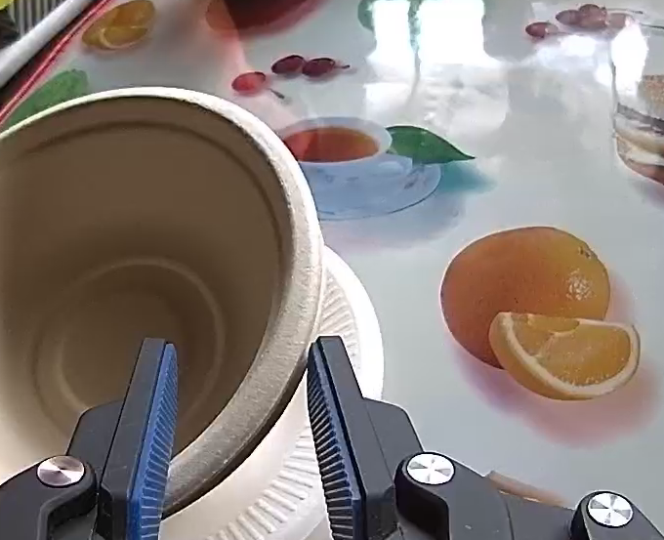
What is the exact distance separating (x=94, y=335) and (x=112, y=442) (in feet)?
0.340

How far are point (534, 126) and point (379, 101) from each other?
0.081 meters

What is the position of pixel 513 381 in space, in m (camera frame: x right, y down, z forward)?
(0.062, 0.038, 0.197)

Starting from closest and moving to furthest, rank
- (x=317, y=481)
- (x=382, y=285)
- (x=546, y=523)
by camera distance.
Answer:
(x=546, y=523) → (x=317, y=481) → (x=382, y=285)

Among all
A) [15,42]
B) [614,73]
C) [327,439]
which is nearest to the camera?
[327,439]

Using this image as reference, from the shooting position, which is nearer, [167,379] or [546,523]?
[546,523]

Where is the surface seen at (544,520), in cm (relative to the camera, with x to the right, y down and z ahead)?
(3.2, 3.7, 8.0)

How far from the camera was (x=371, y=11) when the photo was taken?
13.89 inches

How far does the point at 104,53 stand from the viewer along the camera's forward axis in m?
0.400

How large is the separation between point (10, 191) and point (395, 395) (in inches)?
5.69

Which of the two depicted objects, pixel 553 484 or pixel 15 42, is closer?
pixel 553 484

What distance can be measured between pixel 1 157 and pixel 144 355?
102 mm

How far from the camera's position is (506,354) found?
0.666 ft

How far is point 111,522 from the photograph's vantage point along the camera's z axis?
0.243ft

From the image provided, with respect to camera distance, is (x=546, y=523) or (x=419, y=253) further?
(x=419, y=253)

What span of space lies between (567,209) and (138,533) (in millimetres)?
210

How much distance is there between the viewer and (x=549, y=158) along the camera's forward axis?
9.89 inches

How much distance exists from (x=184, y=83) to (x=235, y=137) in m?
0.220

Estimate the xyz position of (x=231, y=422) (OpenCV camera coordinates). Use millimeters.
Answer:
(-18, 29, 111)

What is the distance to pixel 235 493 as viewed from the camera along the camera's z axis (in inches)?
6.60

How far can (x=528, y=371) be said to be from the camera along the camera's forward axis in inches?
7.79

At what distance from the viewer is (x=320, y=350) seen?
0.386 feet

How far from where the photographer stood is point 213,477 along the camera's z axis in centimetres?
11.0
